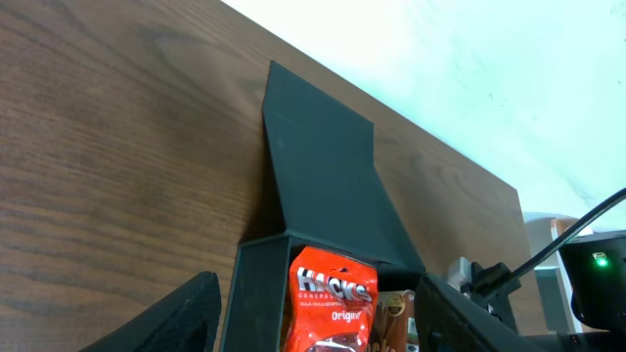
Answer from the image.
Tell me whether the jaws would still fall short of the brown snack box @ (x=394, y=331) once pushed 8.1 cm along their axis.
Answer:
Yes
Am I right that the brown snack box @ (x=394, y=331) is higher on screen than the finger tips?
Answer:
No
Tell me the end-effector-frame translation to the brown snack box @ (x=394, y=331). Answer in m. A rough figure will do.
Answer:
Right by 0.08 m / down by 0.22 m / forward by 0.15 m
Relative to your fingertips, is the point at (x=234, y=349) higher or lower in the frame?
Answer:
Lower
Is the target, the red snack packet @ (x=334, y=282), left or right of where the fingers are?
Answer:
Right
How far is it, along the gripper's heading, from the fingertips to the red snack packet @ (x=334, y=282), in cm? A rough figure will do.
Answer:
Around 15 cm
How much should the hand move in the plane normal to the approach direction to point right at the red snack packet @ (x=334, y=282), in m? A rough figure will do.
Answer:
Right by 0.02 m / down by 0.14 m
